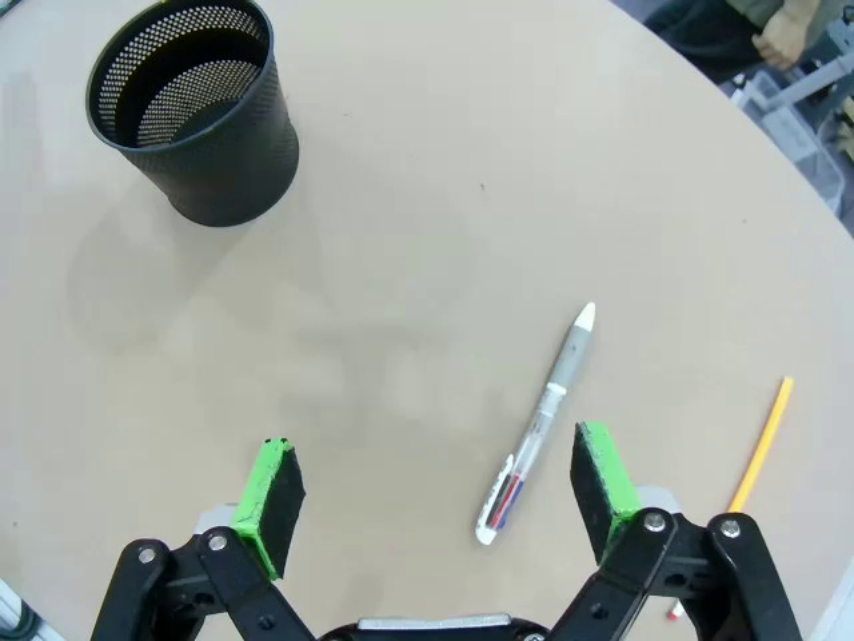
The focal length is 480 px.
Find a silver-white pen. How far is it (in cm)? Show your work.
Pixel: (539, 426)
Opposite edges: (480, 544), (593, 303)
Span in pixels = √((593 − 480)² + (544 − 303)²) = 266 px
Physical span ≈ 14.5 cm
Depth = focal length × physical span / span in pixels = 480 × 14.5 / 266 = 26.2 cm
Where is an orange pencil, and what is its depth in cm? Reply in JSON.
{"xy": [763, 445], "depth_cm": 27.4}
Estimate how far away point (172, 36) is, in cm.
16.9
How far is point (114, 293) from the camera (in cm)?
22.8
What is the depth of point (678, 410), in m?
0.269
